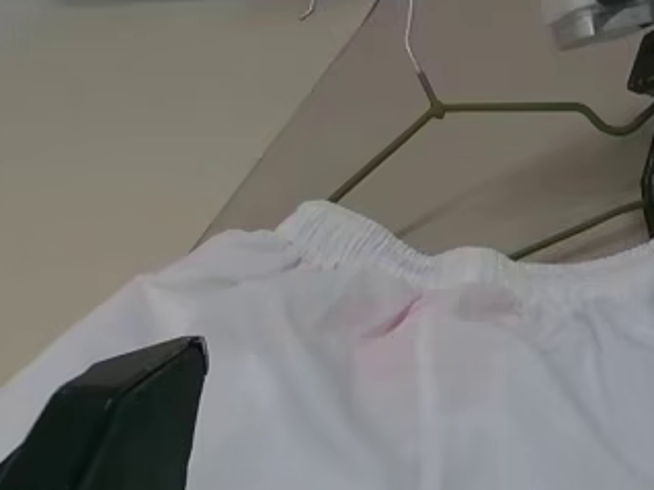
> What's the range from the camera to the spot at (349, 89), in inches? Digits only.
24.6
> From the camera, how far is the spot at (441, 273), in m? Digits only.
0.375
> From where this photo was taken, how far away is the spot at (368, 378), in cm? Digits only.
32.7
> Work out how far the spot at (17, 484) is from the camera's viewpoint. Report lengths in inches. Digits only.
2.7
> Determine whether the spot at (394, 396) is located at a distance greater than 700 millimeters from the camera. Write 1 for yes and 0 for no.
0
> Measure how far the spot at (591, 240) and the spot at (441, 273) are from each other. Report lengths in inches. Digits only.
3.6
